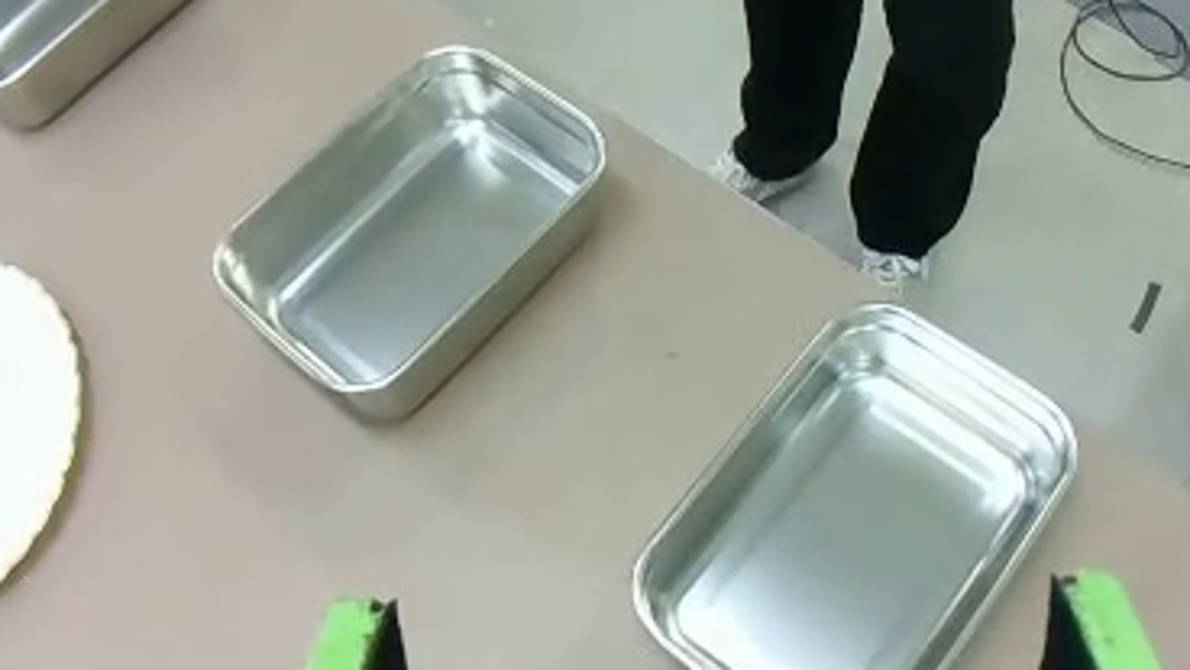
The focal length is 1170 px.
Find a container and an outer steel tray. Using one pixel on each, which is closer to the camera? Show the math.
Container: at (50, 53), depth ≈ 62.5 cm
Outer steel tray: at (845, 545), depth ≈ 52.2 cm
Compare the depths: 52.2 < 62.5
Answer: outer steel tray
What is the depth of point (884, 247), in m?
1.570
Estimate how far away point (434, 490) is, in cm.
54.2
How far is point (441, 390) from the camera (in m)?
0.567
